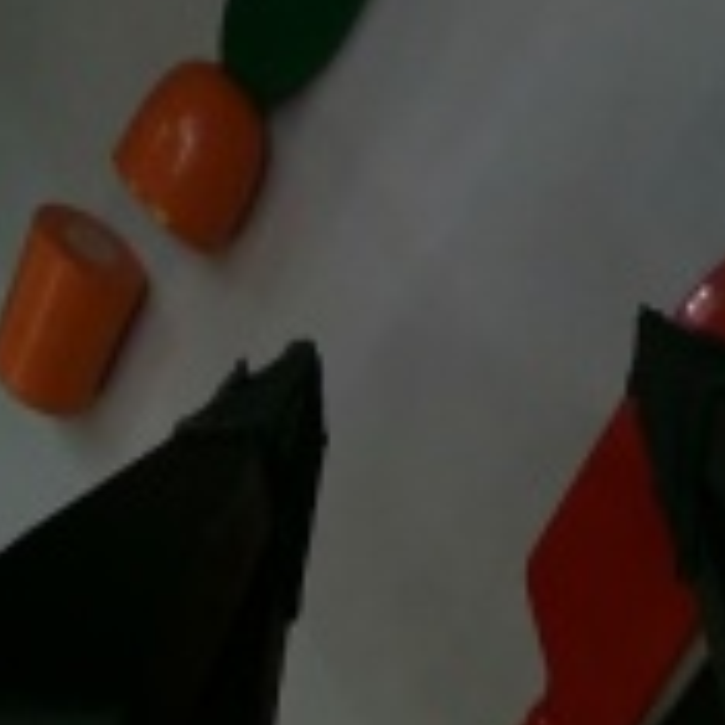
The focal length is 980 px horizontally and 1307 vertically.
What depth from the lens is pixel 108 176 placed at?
1.094 ft

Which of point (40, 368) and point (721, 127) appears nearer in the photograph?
point (721, 127)

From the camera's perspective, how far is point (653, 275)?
0.760 feet

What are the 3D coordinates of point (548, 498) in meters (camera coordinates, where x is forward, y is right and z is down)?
(0.246, 0.047, 0.026)

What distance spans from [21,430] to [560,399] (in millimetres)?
202

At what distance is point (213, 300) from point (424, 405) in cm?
7.9

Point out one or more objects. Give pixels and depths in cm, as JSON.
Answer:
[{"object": "red scoop", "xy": [628, 647], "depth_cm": 23.1}, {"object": "white mat", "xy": [573, 27], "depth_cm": 24.4}]

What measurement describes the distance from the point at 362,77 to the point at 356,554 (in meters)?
0.101

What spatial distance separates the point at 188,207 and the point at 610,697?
0.154 metres

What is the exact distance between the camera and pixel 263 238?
29.6 centimetres

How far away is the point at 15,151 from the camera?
0.358 meters

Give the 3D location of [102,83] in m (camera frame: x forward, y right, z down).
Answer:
(0.332, -0.088, -0.071)

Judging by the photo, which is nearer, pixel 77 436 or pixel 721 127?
pixel 721 127

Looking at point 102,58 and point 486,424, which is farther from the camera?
point 102,58

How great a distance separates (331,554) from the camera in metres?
0.280

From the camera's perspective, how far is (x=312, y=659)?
11.13 inches

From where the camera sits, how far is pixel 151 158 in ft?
0.939

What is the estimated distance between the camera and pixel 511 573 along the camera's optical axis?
9.87 inches
